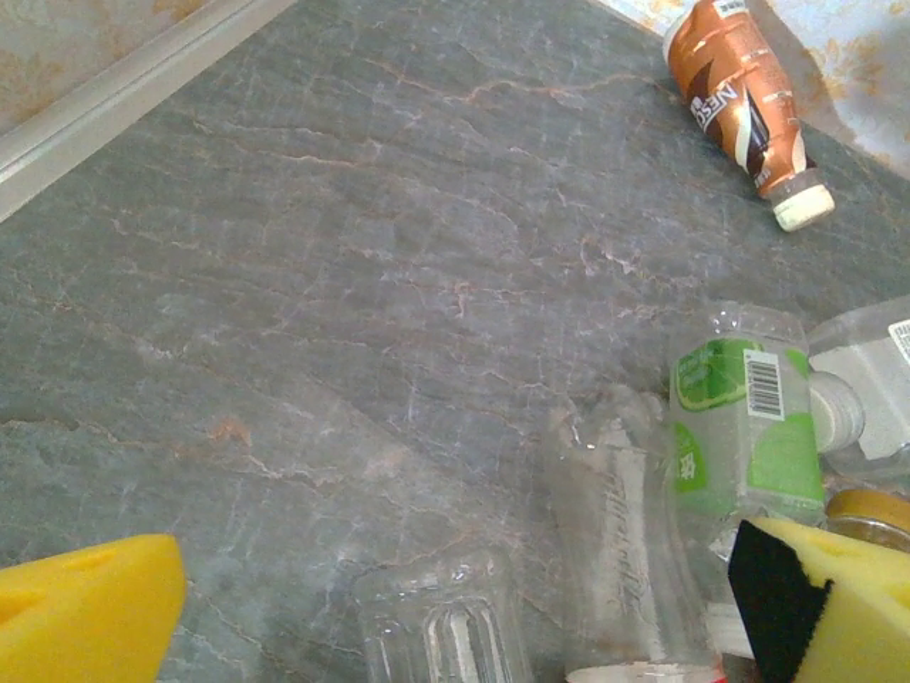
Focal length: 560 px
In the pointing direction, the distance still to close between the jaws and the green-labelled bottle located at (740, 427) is fourteen centimetres.
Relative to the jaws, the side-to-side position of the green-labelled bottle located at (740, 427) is thirteen centimetres right.
